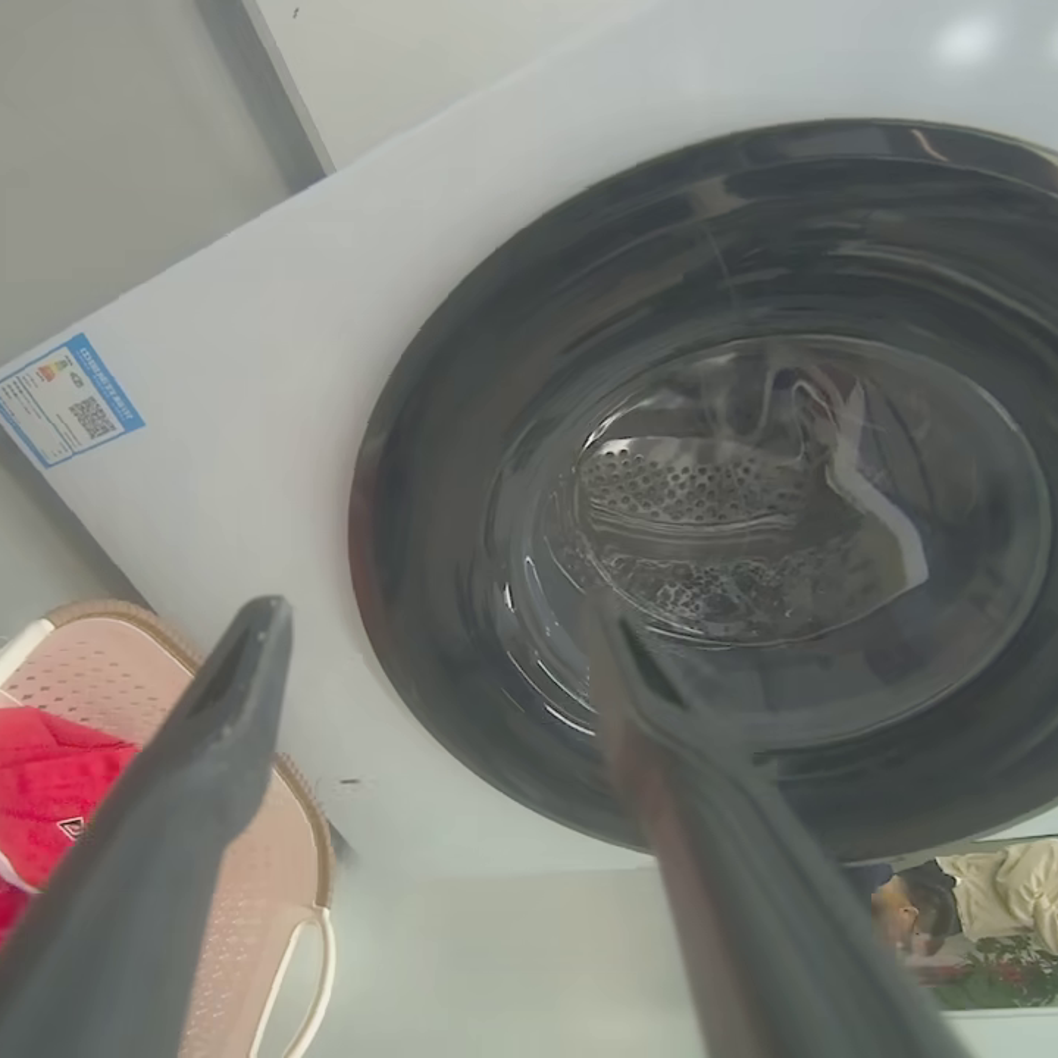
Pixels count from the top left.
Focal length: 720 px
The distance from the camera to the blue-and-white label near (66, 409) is 48.2 centimetres.
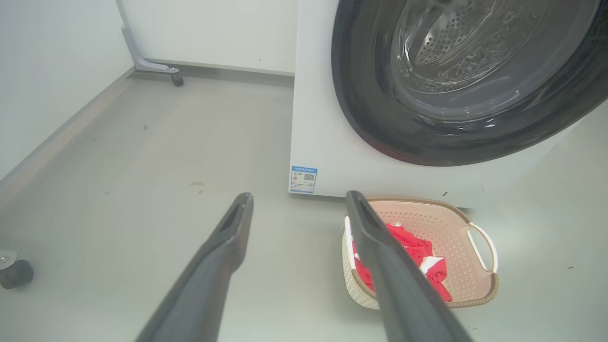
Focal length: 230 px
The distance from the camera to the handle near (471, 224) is 51.0 centimetres.
